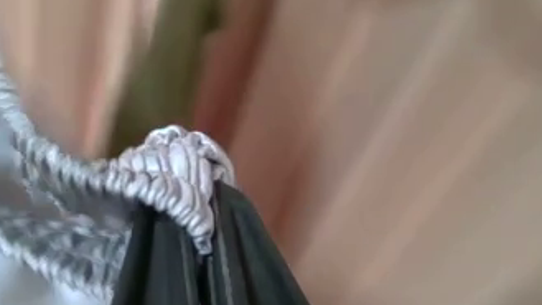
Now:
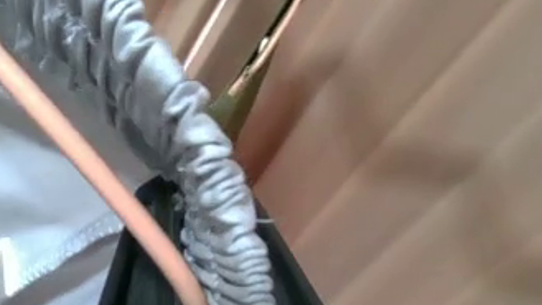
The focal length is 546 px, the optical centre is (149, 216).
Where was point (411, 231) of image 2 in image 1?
[447, 45]
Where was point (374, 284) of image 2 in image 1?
[421, 113]
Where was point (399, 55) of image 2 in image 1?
out of view
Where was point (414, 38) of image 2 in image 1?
out of view
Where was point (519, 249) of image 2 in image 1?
out of view
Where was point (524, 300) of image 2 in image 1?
out of view
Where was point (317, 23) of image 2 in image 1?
out of view
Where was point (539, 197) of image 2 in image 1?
out of view
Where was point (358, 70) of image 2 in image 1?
out of view
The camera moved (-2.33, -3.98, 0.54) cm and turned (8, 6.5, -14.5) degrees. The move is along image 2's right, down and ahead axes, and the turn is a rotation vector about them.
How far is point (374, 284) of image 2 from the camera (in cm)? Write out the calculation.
In image 1: (421, 113)
Lens distortion: small
With the camera's turn undone = (421, 113) rotated by (-8, -6.5, 14.5) degrees = (353, 252)
Parallax in y = 252 - 284 = -32 px
Pixels from centre = 252 - 216 = 36 px
Depth = (focal length * move down - pixels from centre * move ahead) / parallax = (546 * (-3.98) - 36 * 0.54) / (-32) = (-2173.08 - 19.44) / (-32) = -2192.52 / (-32) = 68.5 cm
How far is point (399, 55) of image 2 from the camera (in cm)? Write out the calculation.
In image 1: out of view, so can't triangulate
Depth by eye ~ 54.9 cm
